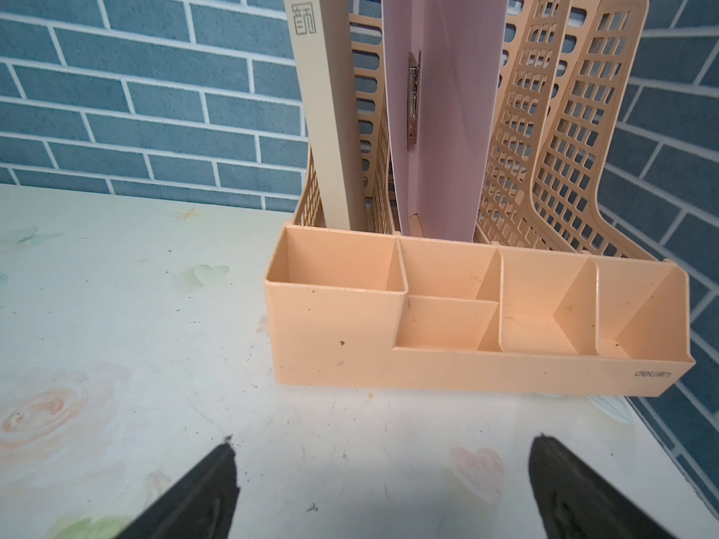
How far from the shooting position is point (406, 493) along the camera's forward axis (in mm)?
182

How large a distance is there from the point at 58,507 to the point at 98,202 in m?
0.38

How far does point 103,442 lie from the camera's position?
0.19 metres

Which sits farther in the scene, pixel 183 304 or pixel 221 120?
pixel 221 120

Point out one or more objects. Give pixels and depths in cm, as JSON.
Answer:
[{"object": "peach desk organiser", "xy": [479, 368], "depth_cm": 22.6}]

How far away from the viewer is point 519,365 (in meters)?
0.23

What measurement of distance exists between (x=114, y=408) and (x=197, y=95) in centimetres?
36.6

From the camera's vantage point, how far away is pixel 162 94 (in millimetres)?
416

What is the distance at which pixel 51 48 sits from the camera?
0.39 meters

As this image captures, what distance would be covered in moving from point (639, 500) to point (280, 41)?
532 millimetres

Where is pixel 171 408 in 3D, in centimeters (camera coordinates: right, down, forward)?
(-12.8, 8.9, 21.3)

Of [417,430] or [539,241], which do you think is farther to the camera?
[539,241]

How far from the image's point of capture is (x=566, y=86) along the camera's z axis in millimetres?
408

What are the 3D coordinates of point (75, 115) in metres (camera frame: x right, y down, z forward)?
(-0.376, -0.191, 0.431)

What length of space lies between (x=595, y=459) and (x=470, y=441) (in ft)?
0.31

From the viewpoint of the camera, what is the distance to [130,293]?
0.30 meters

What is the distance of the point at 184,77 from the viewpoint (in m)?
0.41

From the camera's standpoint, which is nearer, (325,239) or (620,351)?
(325,239)
